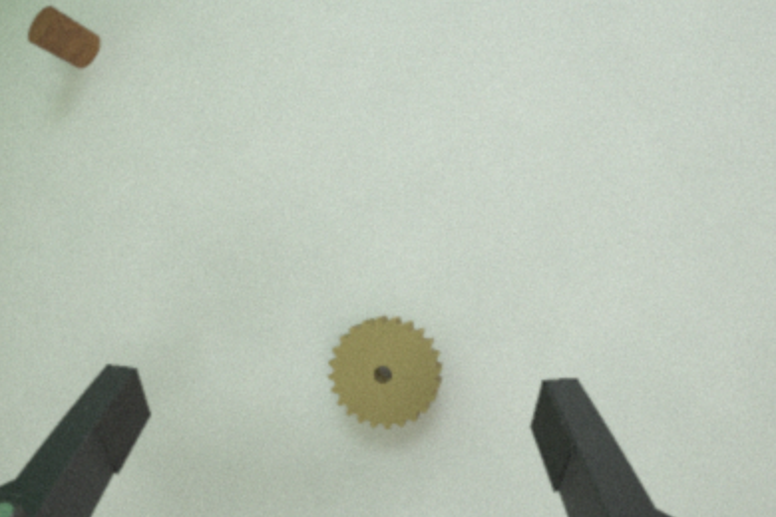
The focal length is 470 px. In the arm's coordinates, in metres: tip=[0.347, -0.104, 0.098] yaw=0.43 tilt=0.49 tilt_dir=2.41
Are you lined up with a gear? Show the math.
Gear: at (373, 384)
Going straight down, the gripper lands at: (389, 359)
Gap right in the picture ~ -0.007 m
Gap up in the picture ~ -0.011 m
Picture right, in the arm's axes = (cos(yaw), sin(yaw)) = (cos(0.43), sin(0.43)) = (0.909, 0.417)
Picture up, in the arm's axes = (-sin(yaw), cos(yaw)) = (-0.417, 0.909)
Move = gap right * picture right + gap up * picture up = -0.007 * (0.909, 0.417) + (-0.011) * (-0.417, 0.909) = (-0.002, -0.013) m
New position = tip + move = (0.347, -0.104) + (-0.002, -0.013) = (0.345, -0.117) m
Distance to move = sqrt((-0.002)**2 + (-0.013)**2) = 0.013 m
Lined up (within 0.02 m)? 0.013 < 0.02, so yes
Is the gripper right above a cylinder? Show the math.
Cylinder: at (64, 36)
Going straight down, the gripper lands at: (389, 359)
Gap right in the picture ~ -0.204 m
Gap up in the picture ~ 0.176 m
Picture right, in the arm's axes = (cos(yaw), sin(yaw)) = (cos(0.43), sin(0.43)) = (0.909, 0.417)
Picture up, in the arm's axes = (-sin(yaw), cos(yaw)) = (-0.417, 0.909)
Move = gap right * picture right + gap up * picture up = -0.204 * (0.909, 0.417) + 0.176 * (-0.417, 0.909) = (-0.259, 0.075) m
New position = tip + move = (0.347, -0.104) + (-0.259, 0.075) = (0.088, -0.029) m
Distance to move = sqrt((-0.259)**2 + 0.075**2) = 0.270 m
Lined up (within 0.02 m)? 0.270 >= 0.02, so no
